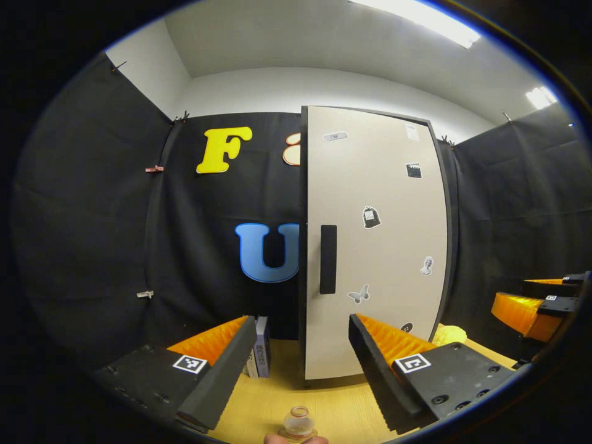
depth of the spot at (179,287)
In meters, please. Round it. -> 0.83 metres
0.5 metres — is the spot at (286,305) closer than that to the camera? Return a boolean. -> false
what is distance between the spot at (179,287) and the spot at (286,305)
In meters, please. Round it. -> 0.55 metres
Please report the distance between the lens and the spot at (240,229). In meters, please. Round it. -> 0.87 metres
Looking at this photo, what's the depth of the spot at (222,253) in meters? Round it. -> 0.86 metres
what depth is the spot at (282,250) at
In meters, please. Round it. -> 0.86 metres
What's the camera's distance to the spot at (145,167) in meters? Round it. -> 0.76 metres
